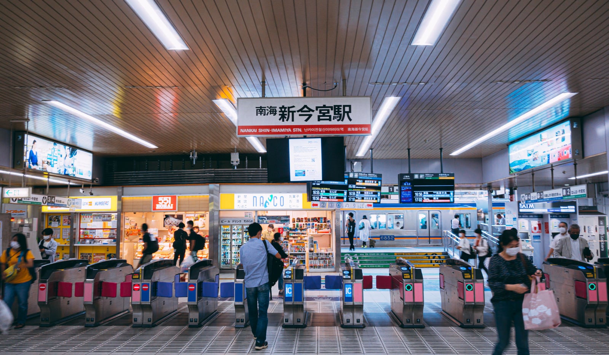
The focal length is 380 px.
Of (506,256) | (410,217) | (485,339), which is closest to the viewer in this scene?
(506,256)

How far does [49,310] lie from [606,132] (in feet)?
35.8

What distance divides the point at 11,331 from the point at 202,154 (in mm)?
7773

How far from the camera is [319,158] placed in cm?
638

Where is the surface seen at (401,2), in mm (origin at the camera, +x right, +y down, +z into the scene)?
(1022, -1850, 3984)

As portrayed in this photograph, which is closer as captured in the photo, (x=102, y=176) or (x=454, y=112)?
(x=454, y=112)

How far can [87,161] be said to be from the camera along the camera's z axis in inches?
456

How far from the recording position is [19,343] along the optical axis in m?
5.70

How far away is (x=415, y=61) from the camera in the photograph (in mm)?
5496

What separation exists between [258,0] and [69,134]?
7.73 metres

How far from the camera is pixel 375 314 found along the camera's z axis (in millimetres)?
7258

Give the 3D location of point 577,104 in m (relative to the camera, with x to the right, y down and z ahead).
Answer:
(5.31, -1.42, 7.35)

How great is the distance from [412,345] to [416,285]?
1.16m

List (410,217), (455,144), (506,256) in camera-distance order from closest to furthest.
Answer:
(506,256)
(455,144)
(410,217)

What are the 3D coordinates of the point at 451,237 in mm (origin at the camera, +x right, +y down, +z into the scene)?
(6320, 2559, 16219)

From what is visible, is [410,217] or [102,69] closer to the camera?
[102,69]

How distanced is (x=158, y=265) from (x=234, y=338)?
2.27 meters

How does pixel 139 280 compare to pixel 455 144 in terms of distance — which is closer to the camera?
pixel 139 280

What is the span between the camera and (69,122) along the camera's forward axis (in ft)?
27.2

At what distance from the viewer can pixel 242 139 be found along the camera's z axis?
10648 mm

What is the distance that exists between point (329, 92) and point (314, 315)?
4184 millimetres

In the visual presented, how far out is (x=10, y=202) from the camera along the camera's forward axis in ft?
32.5

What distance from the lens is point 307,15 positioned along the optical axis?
420 centimetres
